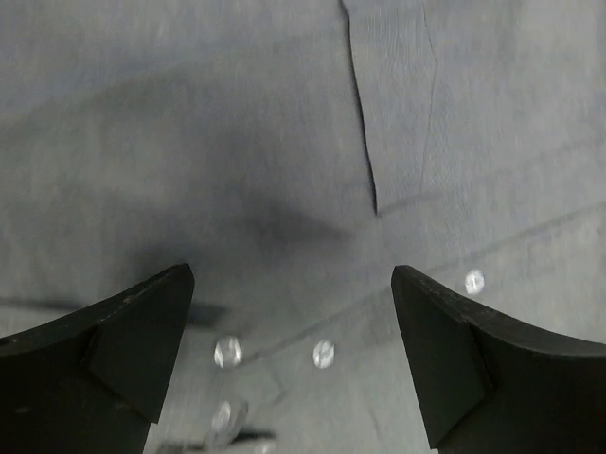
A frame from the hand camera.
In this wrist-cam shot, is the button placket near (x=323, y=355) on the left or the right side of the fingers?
Right, as far as I can tell.
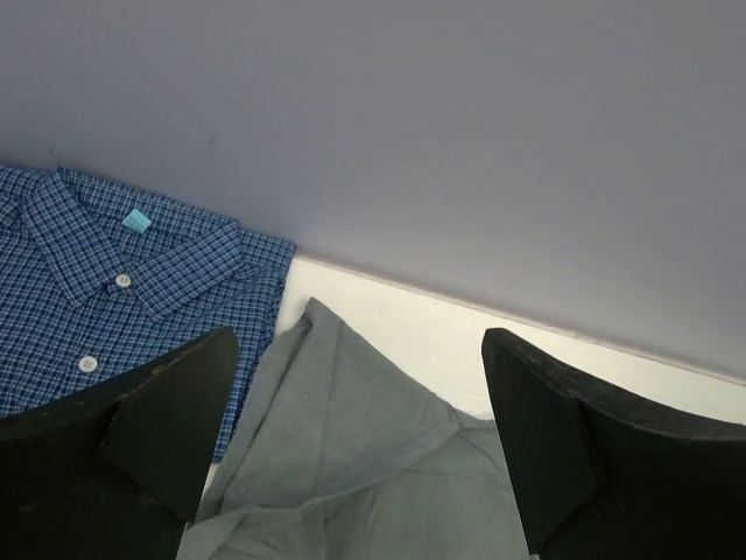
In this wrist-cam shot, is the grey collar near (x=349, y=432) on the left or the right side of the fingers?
Left, as far as I can tell.
